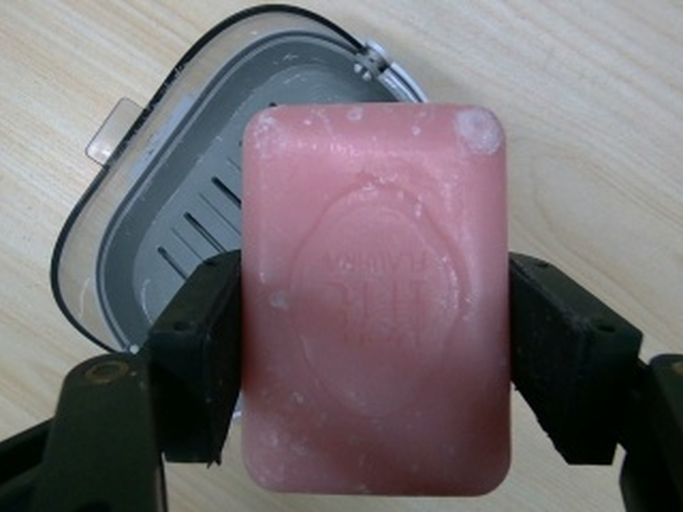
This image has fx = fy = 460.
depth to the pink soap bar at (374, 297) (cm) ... 8.4
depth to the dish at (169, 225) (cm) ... 16.5
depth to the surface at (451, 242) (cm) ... 8.3
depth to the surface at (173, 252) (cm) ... 16.5
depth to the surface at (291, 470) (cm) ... 8.7
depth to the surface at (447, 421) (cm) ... 8.5
